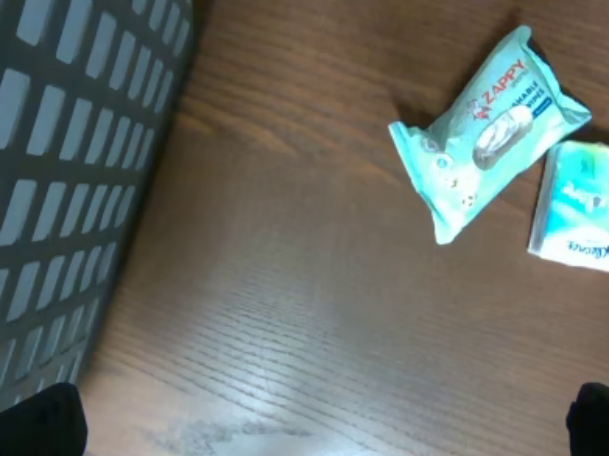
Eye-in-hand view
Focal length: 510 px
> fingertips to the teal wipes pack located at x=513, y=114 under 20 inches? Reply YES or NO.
YES
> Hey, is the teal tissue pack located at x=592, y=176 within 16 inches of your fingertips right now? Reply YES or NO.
YES
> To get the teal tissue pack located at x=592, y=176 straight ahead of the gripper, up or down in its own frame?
down
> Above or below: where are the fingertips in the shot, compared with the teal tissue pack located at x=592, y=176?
below
